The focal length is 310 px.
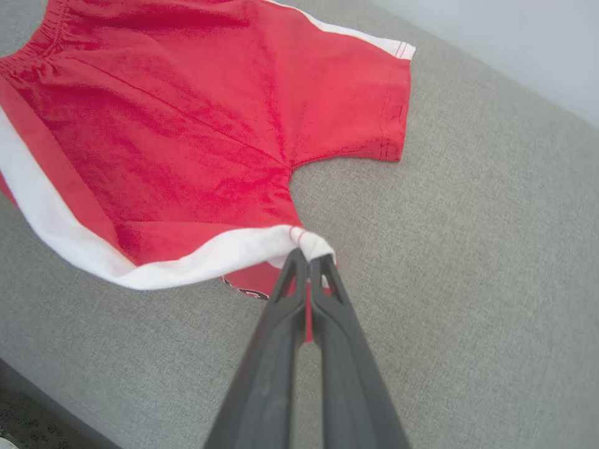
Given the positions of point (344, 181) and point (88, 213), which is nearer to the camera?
point (88, 213)

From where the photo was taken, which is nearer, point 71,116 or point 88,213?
point 88,213

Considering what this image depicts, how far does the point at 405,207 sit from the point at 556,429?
20.5cm

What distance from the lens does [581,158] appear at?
30.2 cm

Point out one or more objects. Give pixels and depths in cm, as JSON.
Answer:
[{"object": "shorts", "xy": [200, 118], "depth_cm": 26.2}]

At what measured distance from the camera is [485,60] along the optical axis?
0.465 meters

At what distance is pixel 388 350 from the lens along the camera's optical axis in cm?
21.2

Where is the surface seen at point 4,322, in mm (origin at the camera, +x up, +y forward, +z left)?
(-68, 211, 206)

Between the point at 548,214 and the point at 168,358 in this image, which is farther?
the point at 548,214

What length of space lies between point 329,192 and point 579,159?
28.0cm

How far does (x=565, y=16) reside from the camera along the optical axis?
375mm

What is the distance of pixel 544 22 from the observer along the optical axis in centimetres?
39.3

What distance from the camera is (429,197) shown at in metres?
0.256

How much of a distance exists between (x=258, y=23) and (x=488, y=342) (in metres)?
0.330

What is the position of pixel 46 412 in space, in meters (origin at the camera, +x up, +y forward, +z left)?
(-0.123, 0.193, 0.167)

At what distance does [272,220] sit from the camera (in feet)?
0.752

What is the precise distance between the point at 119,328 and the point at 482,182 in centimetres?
31.7

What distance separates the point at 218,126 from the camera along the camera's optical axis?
0.260 meters
